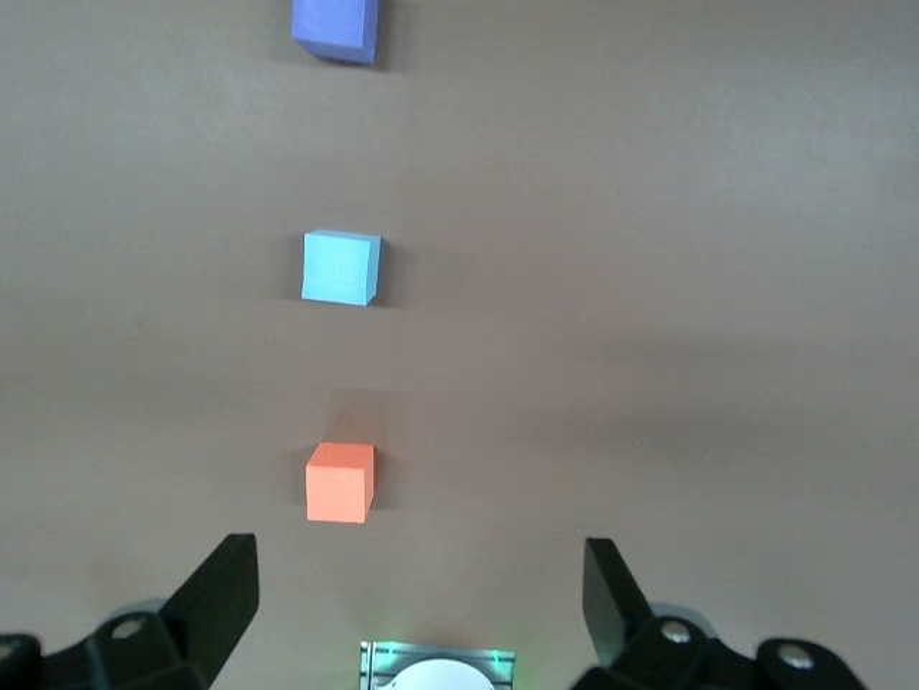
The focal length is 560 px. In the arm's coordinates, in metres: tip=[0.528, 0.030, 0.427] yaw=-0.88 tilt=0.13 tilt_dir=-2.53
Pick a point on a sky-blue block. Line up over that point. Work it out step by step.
Sky-blue block: pixel (339, 259)
Going straight down, the gripper lands at: (452, 306)
Error right in the image ≈ -0.101 m
Error up in the image ≈ 0.055 m
Image right, in the arm's axes = (cos(yaw), sin(yaw)) = (cos(-0.88), sin(-0.88)) = (0.637, -0.771)
Image up, in the arm's axes = (-sin(yaw), cos(yaw)) = (0.771, 0.637)
Move = error right × image right + error up × image up = -0.101 × (0.637, -0.771) + 0.055 × (0.771, 0.637) = (-0.022, 0.113) m
New position = tip + move = (0.528, 0.030) + (-0.022, 0.113) = (0.506, 0.143) m
Length of the move = √((-0.022)² + 0.113²) = 0.115 m
Lined up before the move (within 0.02 m)? 0.115 ≥ 0.02, so no
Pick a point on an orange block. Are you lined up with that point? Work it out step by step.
Orange block: pixel (339, 467)
Going straight down, the gripper lands at: (452, 306)
Error right in the image ≈ -0.117 m
Error up in the image ≈ -0.157 m
Image right, in the arm's axes = (cos(yaw), sin(yaw)) = (cos(-0.88), sin(-0.88)) = (0.637, -0.771)
Image up, in the arm's axes = (-sin(yaw), cos(yaw)) = (0.771, 0.637)
Move = error right × image right + error up × image up = -0.117 × (0.637, -0.771) + (-0.157) × (0.771, 0.637) = (-0.196, -0.010) m
New position = tip + move = (0.528, 0.030) + (-0.196, -0.010) = (0.332, 0.020) m
Length of the move = √((-0.196)² + (-0.010)²) = 0.196 m
Lined up (within 0.02 m)? 0.196 ≥ 0.02, so no
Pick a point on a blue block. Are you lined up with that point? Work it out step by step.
Blue block: pixel (336, 29)
Going straight down, the gripper lands at: (452, 306)
Error right in the image ≈ -0.091 m
Error up in the image ≈ 0.244 m
Image right, in the arm's axes = (cos(yaw), sin(yaw)) = (cos(-0.88), sin(-0.88)) = (0.637, -0.771)
Image up, in the arm's axes = (-sin(yaw), cos(yaw)) = (0.771, 0.637)
Move = error right × image right + error up × image up = -0.091 × (0.637, -0.771) + 0.244 × (0.771, 0.637) = (0.130, 0.226) m
New position = tip + move = (0.528, 0.030) + (0.130, 0.226) = (0.658, 0.256) m
Length of the move = √(0.130² + 0.226²) = 0.261 m
Lined up (within 0.02 m)? 0.261 ≥ 0.02, so no
